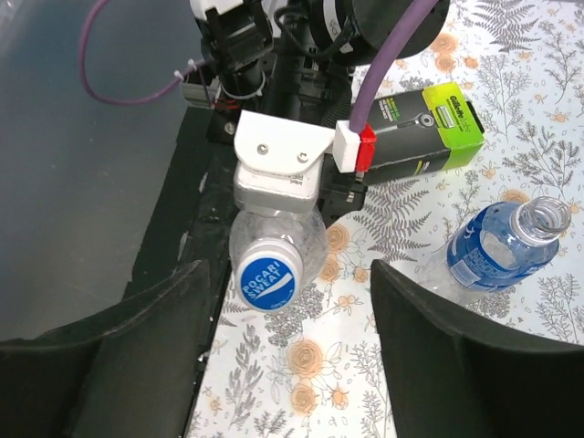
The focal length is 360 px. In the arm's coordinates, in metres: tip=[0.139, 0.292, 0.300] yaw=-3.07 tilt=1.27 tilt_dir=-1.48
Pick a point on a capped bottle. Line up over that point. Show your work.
Capped bottle: pixel (308, 242)
Spot straight below the gripper: (290, 274)
Offset right in the image ≈ 0.009 m
Offset up in the image ≈ 0.025 m
Image right, in the arm's axes = (cos(yaw), sin(yaw)) = (cos(-3.07), sin(-3.07)) = (-0.997, -0.072)
Image up, in the arm's axes = (-sin(yaw), cos(yaw)) = (0.072, -0.997)
Move = offset right × image right + offset up × image up = 0.009 × (-0.997, -0.072) + 0.025 × (0.072, -0.997) = (-0.007, -0.026) m
Target = tip + move = (0.139, 0.292) + (-0.007, -0.026) = (0.132, 0.266) m
Length of the move = √((-0.007)² + (-0.026)²) = 0.027 m
Lined up already (within 0.02 m)? 0.027 ≥ 0.02, so no
